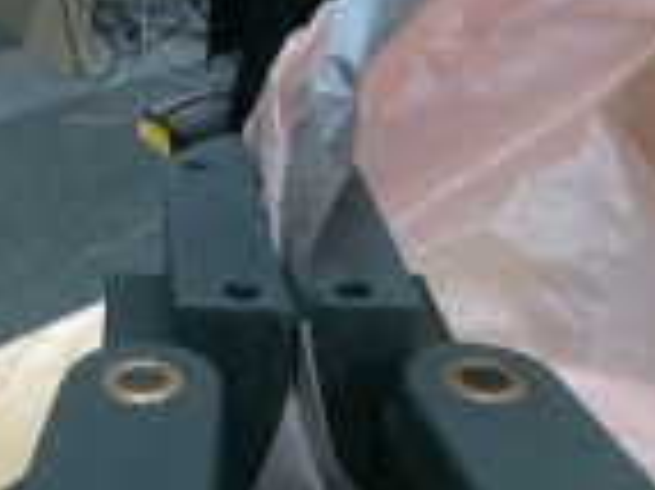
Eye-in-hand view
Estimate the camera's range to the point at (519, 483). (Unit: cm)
6.5
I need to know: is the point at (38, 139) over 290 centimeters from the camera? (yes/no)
No
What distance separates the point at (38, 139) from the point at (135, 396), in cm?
164.4
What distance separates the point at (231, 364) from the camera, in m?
0.083
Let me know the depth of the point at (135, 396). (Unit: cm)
7.0
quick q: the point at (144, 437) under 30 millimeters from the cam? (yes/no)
No
